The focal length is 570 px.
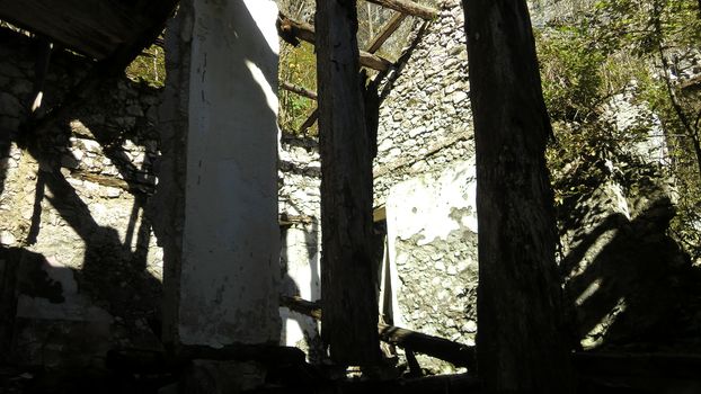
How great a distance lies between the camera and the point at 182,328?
328 centimetres

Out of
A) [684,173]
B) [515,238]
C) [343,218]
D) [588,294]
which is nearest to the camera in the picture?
[515,238]

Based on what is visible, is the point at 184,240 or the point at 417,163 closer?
the point at 184,240

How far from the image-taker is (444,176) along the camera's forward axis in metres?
7.60

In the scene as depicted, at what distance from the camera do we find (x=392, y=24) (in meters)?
7.79

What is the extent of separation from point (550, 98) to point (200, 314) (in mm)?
5042

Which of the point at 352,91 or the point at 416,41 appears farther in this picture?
the point at 416,41

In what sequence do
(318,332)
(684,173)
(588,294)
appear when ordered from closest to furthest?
(588,294) → (684,173) → (318,332)

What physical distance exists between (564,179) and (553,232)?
15.0 feet

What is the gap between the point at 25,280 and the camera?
19.6 ft

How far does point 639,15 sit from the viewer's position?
19.8ft

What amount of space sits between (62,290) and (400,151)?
4754mm

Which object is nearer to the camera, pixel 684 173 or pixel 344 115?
pixel 344 115

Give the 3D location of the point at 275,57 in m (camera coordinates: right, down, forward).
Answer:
(-0.56, -1.03, 4.27)

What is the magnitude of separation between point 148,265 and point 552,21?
608cm

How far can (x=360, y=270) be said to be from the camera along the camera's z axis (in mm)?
3264

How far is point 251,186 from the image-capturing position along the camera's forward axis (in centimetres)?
386

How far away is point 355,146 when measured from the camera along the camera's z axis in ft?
11.5

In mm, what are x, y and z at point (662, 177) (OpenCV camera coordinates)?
(3322, -210, 6129)

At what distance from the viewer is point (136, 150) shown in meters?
7.16

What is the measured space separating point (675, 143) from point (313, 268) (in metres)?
5.22

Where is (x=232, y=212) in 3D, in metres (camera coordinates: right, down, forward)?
(-0.76, 0.10, 3.72)

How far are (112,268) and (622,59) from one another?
7.65m
